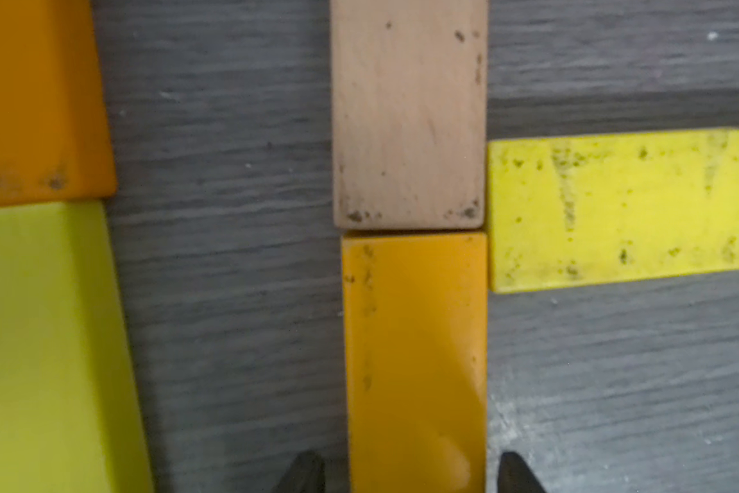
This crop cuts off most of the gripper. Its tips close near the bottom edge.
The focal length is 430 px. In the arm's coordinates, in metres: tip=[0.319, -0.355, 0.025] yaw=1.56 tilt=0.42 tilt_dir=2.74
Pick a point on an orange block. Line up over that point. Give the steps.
Orange block: at (415, 399)
Where the gripper would land: (399, 479)
Error right in the picture ≈ 0.001 m
Error up in the picture ≈ 0.021 m
Picture right, in the arm's axes = (cos(yaw), sin(yaw)) = (cos(1.56), sin(1.56)) = (0.011, 1.000)
Picture up, in the arm's axes = (-sin(yaw), cos(yaw)) = (-1.000, 0.011)
Move = error right × picture right + error up × picture up = 0.001 × (0.011, 1.000) + 0.021 × (-1.000, 0.011) = (-0.021, 0.001) m
New position = tip + move = (0.319, -0.355) + (-0.021, 0.001) = (0.298, -0.354) m
Distance to move = √((-0.021)² + 0.001²) = 0.021 m
Already lined up (within 0.02 m)? 0.021 ≥ 0.02, so no
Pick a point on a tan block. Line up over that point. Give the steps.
Tan block: at (408, 46)
Where the gripper would land: (399, 479)
Error right in the picture ≈ 0.000 m
Error up in the picture ≈ 0.084 m
Picture right, in the arm's axes = (cos(yaw), sin(yaw)) = (cos(1.56), sin(1.56)) = (0.011, 1.000)
Picture up, in the arm's axes = (-sin(yaw), cos(yaw)) = (-1.000, 0.011)
Move = error right × picture right + error up × picture up = 0.000 × (0.011, 1.000) + 0.084 × (-1.000, 0.011) = (-0.084, 0.001) m
New position = tip + move = (0.319, -0.355) + (-0.084, 0.001) = (0.235, -0.354) m
Distance to move = √((-0.084)² + 0.001²) = 0.084 m
Already lined up (within 0.02 m)? 0.084 ≥ 0.02, so no
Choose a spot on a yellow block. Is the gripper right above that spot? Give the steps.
Yellow block: at (675, 205)
Where the gripper would land: (399, 479)
Error right in the picture ≈ 0.057 m
Error up in the picture ≈ 0.057 m
Picture right, in the arm's axes = (cos(yaw), sin(yaw)) = (cos(1.56), sin(1.56)) = (0.011, 1.000)
Picture up, in the arm's axes = (-sin(yaw), cos(yaw)) = (-1.000, 0.011)
Move = error right × picture right + error up × picture up = 0.057 × (0.011, 1.000) + 0.057 × (-1.000, 0.011) = (-0.056, 0.058) m
New position = tip + move = (0.319, -0.355) + (-0.056, 0.058) = (0.263, -0.297) m
Distance to move = √((-0.056)² + 0.058²) = 0.081 m
Lined up (within 0.02 m)? 0.081 ≥ 0.02, so no
